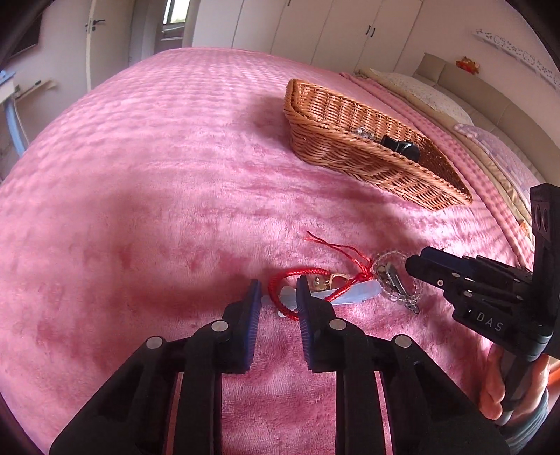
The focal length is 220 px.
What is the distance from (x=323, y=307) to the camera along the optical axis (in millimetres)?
89

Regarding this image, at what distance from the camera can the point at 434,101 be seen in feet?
2.524

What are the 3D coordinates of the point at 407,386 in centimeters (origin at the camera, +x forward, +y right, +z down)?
(4.1, 3.7, 4.5)

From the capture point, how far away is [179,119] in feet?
0.743

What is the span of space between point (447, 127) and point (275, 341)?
44.50 inches

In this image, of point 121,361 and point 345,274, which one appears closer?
point 121,361

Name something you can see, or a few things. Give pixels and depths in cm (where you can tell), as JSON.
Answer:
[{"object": "red cord bracelet", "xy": [280, 283]}, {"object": "pale blue hair clip", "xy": [353, 292], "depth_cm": 12.9}, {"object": "pink bedspread", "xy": [157, 175], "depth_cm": 16.0}]

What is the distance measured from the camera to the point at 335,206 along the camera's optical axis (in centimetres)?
19.5

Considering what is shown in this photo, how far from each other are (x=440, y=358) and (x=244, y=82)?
55.9cm

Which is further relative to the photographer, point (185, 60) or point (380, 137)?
point (185, 60)

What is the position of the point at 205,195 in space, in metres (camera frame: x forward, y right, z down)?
(0.160, -0.058, -0.028)

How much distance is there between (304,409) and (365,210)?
18.2 cm

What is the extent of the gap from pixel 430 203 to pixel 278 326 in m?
0.267

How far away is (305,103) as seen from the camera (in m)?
0.296

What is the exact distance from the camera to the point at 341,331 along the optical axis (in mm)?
71

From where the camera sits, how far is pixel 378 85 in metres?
1.029

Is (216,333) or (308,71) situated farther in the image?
(308,71)

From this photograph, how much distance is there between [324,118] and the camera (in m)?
0.313
